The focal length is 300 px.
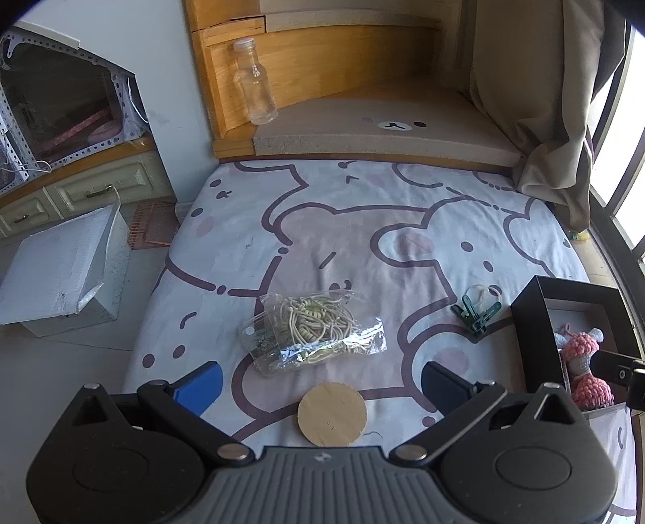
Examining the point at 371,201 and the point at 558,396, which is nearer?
the point at 558,396

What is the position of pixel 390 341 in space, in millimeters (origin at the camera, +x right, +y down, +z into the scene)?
(76, 52, 328)

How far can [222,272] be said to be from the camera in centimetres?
39.1

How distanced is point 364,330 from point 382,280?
8.3 centimetres

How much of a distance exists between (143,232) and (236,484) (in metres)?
0.773

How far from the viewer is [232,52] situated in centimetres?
40.0

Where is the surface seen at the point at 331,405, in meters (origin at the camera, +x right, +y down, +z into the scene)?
(0.009, 0.106, 0.276)

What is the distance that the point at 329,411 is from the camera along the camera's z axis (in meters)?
0.272

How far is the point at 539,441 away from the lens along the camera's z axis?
5.4 cm

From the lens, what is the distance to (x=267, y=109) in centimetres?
51.1

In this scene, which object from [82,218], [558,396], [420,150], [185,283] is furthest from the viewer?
[82,218]

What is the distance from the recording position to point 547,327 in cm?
26.3

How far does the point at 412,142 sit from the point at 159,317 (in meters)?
0.514

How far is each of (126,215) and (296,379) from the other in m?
0.682

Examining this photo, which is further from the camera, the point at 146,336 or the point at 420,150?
the point at 420,150

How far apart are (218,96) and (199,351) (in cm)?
46.2

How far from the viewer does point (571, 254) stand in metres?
0.415

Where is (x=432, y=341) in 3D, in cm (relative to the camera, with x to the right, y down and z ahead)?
(12.7, 5.3, 32.5)

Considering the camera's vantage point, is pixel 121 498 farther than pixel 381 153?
No

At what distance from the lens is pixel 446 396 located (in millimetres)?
109

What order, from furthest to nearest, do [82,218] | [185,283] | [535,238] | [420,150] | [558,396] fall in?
[82,218] > [420,150] > [535,238] > [185,283] > [558,396]

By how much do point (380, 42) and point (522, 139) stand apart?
1.468 ft

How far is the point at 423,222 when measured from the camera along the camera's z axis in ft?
1.432
